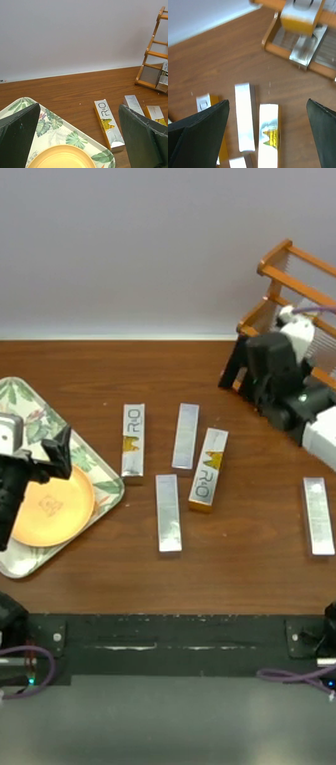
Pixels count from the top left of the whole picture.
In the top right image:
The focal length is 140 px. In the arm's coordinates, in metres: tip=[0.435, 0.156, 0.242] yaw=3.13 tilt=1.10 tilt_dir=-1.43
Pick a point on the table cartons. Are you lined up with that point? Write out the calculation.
Table cartons: pixel (268, 134)
Going straight down, the gripper lands at: (292, 109)
Error right in the picture ~ -0.053 m
Error up in the picture ~ -0.062 m
Picture right, in the arm's axes = (cos(yaw), sin(yaw)) = (cos(3.13), sin(3.13)) = (-1.000, 0.012)
Picture up, in the arm's axes = (-sin(yaw), cos(yaw)) = (-0.012, -1.000)
Move = error right * picture right + error up * picture up = -0.053 * (-1.000, 0.012) + (-0.062) * (-0.012, -1.000) = (0.054, 0.061) m
Target = tip + move = (0.435, 0.156) + (0.054, 0.061) = (0.489, 0.217) m
Distance to move = sqrt(0.054**2 + 0.061**2) = 0.081 m
Lined up (within 0.02 m)? 0.081 >= 0.02, so no
